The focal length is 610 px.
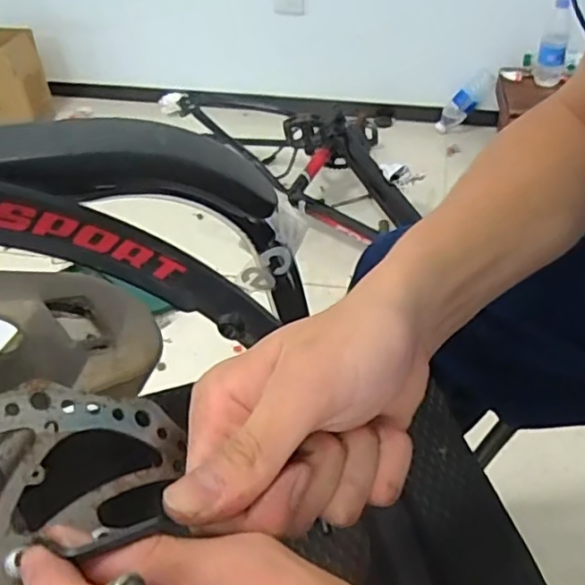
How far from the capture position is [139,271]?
34.5 cm

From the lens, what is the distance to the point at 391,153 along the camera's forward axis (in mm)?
1706

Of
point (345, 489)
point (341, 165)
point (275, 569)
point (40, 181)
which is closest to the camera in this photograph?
point (275, 569)

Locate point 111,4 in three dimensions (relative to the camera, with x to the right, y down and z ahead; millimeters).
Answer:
(-512, -821, 1742)

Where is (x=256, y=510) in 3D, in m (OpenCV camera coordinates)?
(-0.011, 0.070, 0.197)

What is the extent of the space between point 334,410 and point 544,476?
0.840 meters

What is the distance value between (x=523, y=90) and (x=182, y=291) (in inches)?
55.21

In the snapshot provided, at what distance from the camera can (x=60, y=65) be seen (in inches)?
75.45

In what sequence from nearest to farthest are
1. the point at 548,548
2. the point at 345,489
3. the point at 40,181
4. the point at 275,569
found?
the point at 275,569 → the point at 345,489 → the point at 40,181 → the point at 548,548

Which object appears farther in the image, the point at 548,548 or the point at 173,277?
the point at 548,548

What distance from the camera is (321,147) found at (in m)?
1.384

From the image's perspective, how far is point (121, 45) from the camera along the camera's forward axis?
1.897m

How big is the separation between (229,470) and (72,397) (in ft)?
0.220

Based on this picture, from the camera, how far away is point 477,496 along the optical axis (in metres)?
0.386

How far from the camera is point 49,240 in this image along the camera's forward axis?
320 mm

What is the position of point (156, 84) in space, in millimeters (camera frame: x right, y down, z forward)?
(-448, -693, 2034)

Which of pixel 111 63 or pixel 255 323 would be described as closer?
pixel 255 323

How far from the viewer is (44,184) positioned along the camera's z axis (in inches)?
13.59

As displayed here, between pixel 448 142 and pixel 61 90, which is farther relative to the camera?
pixel 61 90

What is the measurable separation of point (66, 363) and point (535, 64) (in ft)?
4.878

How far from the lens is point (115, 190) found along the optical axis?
0.358 m

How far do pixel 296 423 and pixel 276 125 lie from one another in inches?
62.55
